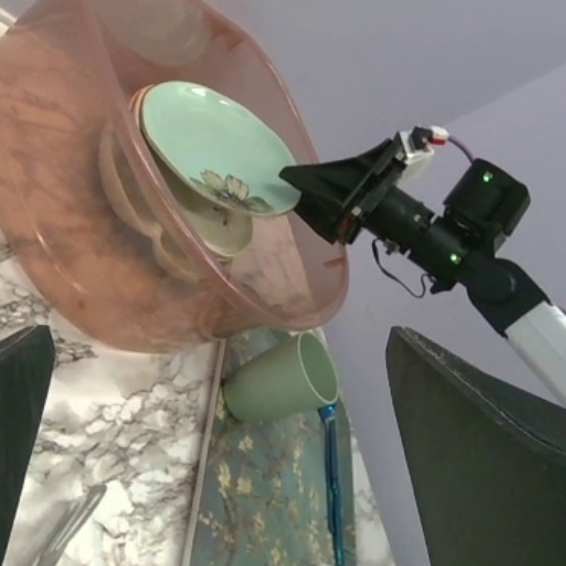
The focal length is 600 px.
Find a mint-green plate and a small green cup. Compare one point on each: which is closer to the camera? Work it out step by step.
Mint-green plate: at (220, 150), depth ≈ 65.3 cm
Small green cup: at (292, 379), depth ≈ 58.6 cm
Compare the depths: 58.6 < 65.3
Answer: small green cup
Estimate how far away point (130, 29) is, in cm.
56.5
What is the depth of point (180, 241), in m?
0.381
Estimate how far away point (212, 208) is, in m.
0.649
